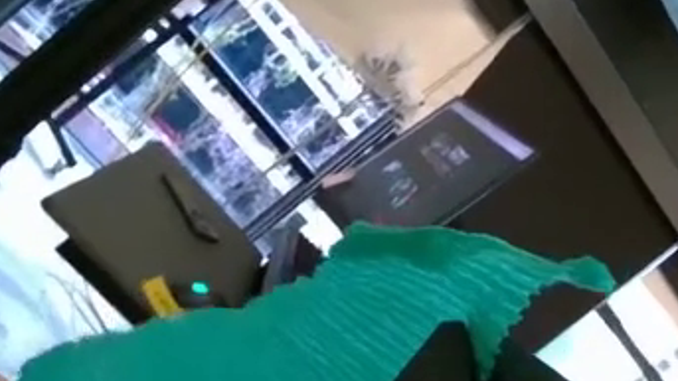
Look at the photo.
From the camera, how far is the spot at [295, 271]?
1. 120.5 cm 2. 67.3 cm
1
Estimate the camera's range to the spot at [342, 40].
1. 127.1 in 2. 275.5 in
1
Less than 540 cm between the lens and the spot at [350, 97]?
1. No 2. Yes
2
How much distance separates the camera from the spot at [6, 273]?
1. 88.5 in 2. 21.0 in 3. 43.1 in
1
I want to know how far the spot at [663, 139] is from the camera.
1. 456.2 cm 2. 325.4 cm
2
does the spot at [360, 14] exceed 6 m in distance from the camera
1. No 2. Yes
1
